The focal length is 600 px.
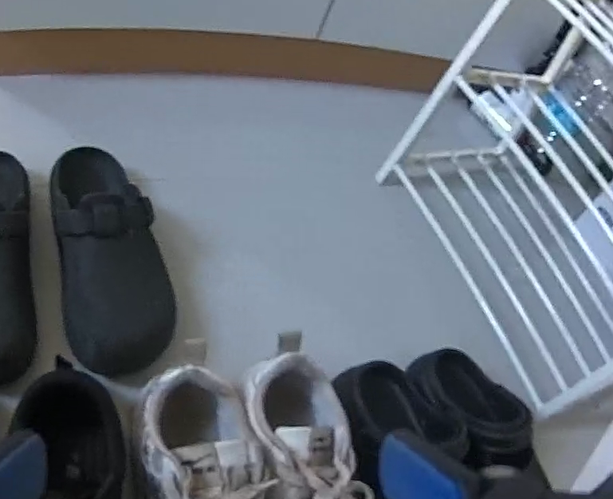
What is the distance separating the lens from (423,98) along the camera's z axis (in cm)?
104.8

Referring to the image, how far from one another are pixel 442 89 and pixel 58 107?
509mm

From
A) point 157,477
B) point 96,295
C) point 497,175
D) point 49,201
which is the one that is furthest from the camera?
point 497,175

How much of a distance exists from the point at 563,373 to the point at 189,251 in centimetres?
53.8

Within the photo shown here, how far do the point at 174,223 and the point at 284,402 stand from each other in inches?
10.48

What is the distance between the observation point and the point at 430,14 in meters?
0.89

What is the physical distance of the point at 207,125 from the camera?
80.2 centimetres

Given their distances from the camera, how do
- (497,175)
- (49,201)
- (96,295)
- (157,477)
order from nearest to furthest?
(157,477) < (96,295) < (49,201) < (497,175)

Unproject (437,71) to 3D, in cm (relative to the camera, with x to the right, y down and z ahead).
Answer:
(24.1, -32.0, 101.2)

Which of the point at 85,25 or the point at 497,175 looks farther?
the point at 497,175

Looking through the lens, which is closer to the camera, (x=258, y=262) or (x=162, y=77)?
(x=258, y=262)

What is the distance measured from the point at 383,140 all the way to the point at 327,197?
19.2 centimetres

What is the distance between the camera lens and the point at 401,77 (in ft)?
3.28

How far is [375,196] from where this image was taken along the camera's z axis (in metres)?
0.83

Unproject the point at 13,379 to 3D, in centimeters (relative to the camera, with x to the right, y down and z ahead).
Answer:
(-26.6, 11.7, 48.0)

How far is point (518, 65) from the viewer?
1049 millimetres

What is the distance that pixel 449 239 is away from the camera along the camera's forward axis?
2.744 ft

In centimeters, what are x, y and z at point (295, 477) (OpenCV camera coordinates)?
(-0.5, 17.7, 43.7)

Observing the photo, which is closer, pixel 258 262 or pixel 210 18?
pixel 258 262

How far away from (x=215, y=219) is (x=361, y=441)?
321 mm

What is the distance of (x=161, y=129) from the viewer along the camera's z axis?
2.522 feet

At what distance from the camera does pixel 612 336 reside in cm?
85.8
